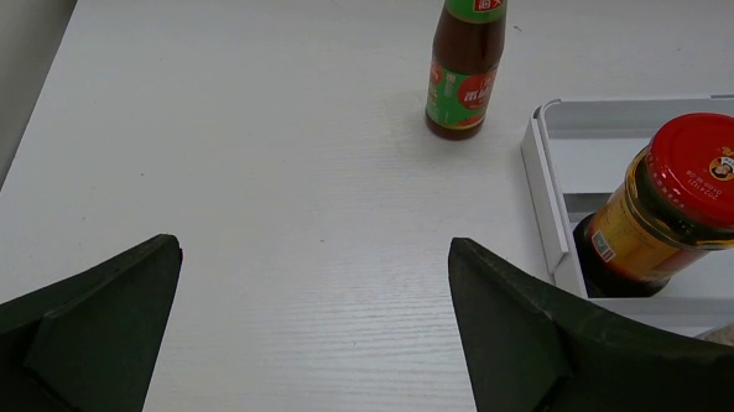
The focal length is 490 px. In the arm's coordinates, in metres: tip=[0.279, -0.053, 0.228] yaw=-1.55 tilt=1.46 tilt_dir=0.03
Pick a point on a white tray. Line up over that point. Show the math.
White tray: pixel (581, 145)
Going straight down, the gripper lands at: (340, 390)
Gap right in the picture ≈ 0.205 m
Gap up in the picture ≈ 0.190 m
Picture right, in the arm's axes = (cos(yaw), sin(yaw)) = (cos(-1.55), sin(-1.55)) = (0.021, -1.000)
Picture up, in the arm's axes = (-sin(yaw), cos(yaw)) = (1.000, 0.021)
Move = gap right · picture right + gap up · picture up = 0.205 · (0.021, -1.000) + 0.190 · (1.000, 0.021) = (0.194, -0.201) m
Target = tip + move = (0.279, -0.053) + (0.194, -0.201) = (0.473, -0.254) m
Distance to move = √(0.194² + (-0.201)²) = 0.279 m
Lined up before the move (within 0.02 m)? 0.279 ≥ 0.02, so no
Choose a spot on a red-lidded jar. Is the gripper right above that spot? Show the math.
Red-lidded jar: pixel (669, 215)
Going straight down, the gripper lands at: (340, 390)
Gap right in the picture ≈ 0.172 m
Gap up in the picture ≈ 0.056 m
Picture right, in the arm's axes = (cos(yaw), sin(yaw)) = (cos(-1.55), sin(-1.55)) = (0.021, -1.000)
Picture up, in the arm's axes = (-sin(yaw), cos(yaw)) = (1.000, 0.021)
Move = gap right · picture right + gap up · picture up = 0.172 · (0.021, -1.000) + 0.056 · (1.000, 0.021) = (0.060, -0.171) m
Target = tip + move = (0.279, -0.053) + (0.060, -0.171) = (0.339, -0.224) m
Distance to move = √(0.060² + (-0.171)²) = 0.181 m
Lined up (within 0.02 m)? 0.181 ≥ 0.02, so no
